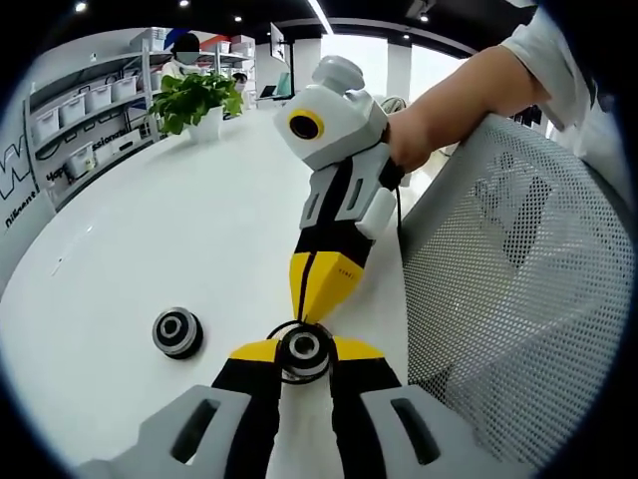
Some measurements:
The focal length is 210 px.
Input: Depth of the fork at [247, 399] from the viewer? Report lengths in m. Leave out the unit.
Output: can't see any fork
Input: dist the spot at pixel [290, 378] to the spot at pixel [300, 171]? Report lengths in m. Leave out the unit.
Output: 0.343
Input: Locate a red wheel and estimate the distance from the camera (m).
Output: not in this picture
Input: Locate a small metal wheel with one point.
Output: [304, 354]
